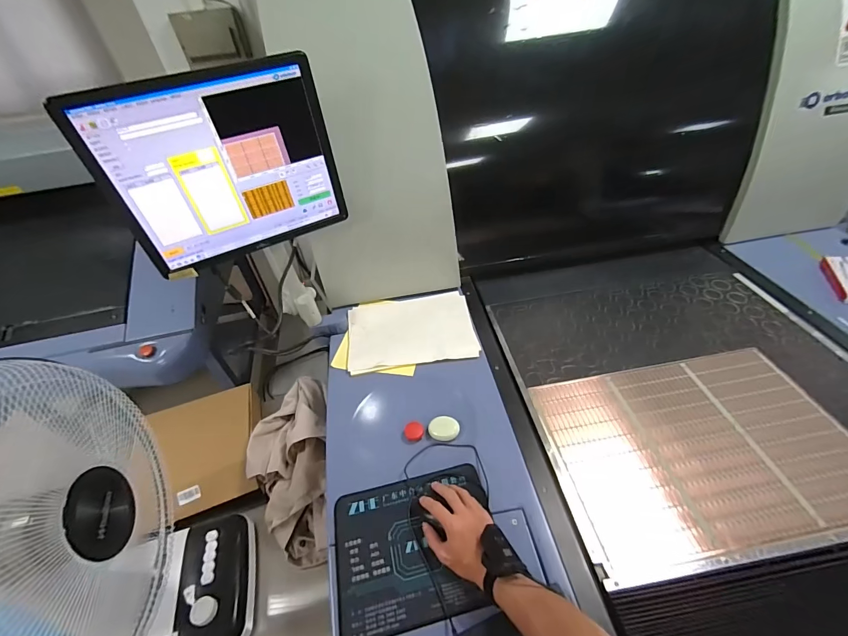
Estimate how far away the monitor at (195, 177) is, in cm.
67.7
